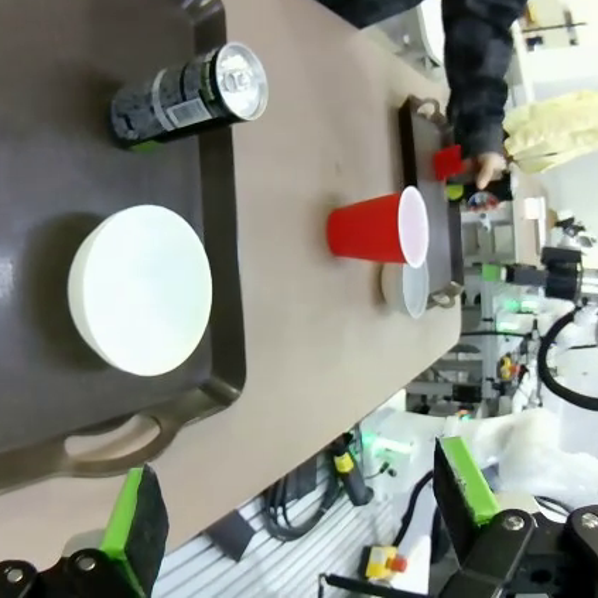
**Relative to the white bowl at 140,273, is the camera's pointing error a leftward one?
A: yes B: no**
B

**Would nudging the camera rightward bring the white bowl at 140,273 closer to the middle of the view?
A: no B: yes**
A

